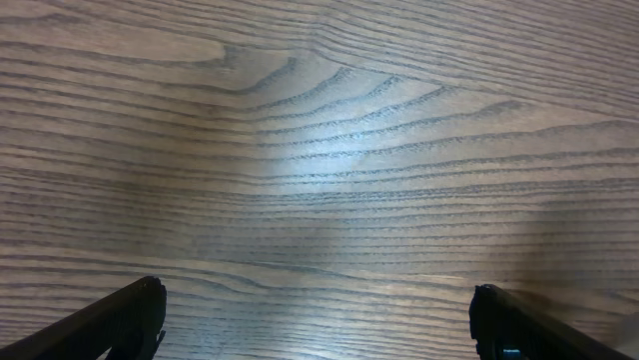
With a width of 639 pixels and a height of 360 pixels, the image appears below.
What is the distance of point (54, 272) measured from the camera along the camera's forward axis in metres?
0.173

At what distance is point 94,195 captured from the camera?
0.173 m

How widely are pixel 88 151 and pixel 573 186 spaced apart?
30.0 centimetres

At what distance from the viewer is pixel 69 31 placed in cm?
16.5

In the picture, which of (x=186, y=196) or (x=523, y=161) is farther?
(x=523, y=161)

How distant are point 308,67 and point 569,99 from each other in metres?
0.175

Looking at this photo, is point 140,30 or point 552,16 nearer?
point 140,30

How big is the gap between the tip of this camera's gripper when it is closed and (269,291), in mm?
106

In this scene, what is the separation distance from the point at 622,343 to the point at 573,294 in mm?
57

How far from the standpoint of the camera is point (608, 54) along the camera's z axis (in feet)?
0.706

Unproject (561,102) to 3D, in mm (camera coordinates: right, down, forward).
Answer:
(160, -52, 213)

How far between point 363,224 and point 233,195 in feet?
0.260

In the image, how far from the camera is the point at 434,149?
0.660ft

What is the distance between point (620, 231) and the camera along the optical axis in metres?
0.228

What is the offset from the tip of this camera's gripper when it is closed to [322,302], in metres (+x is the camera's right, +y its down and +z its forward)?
(0.003, 0.040, 0.102)

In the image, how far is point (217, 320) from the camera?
0.188m

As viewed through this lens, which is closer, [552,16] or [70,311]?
[70,311]

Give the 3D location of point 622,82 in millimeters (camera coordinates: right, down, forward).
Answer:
(206, -67, 219)

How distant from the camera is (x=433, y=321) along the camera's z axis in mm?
210

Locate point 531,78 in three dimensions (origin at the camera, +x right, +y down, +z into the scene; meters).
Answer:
(0.137, -0.066, 0.208)

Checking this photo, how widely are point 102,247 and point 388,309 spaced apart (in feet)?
0.561

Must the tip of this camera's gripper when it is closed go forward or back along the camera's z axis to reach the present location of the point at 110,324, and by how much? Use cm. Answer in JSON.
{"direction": "back", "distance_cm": 2.4}

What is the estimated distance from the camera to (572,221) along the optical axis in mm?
221

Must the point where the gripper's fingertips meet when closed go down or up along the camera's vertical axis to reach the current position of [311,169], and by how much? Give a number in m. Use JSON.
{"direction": "up", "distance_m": 0.040}

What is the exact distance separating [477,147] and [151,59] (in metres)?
0.198
